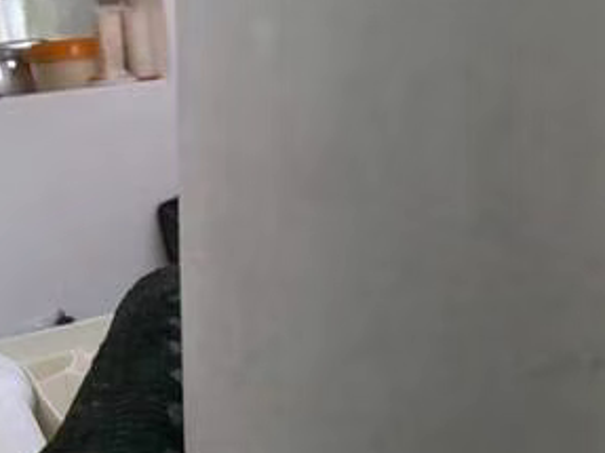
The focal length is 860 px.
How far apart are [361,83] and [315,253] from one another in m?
0.011

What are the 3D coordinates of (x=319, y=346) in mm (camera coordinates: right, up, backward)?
(1, -7, -53)

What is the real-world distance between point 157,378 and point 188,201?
0.016 m

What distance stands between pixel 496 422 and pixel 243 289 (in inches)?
0.71

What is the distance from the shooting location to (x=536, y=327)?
5.2 cm

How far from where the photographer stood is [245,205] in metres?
0.055

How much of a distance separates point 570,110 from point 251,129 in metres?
0.020

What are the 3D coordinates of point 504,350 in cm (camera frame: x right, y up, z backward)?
(1.2, -0.8, -5.2)

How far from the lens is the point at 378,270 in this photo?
52 millimetres

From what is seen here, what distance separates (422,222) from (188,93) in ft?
0.064

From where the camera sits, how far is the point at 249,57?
5.5 cm

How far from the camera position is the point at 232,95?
56 mm

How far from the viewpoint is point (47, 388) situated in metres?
0.460

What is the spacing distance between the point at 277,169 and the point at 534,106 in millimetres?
16

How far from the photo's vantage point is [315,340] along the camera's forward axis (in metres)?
0.053

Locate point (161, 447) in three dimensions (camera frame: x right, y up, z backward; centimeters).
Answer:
(-1.0, -1.6, -6.2)

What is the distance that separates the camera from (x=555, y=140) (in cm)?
5.2

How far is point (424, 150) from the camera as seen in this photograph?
0.051 meters
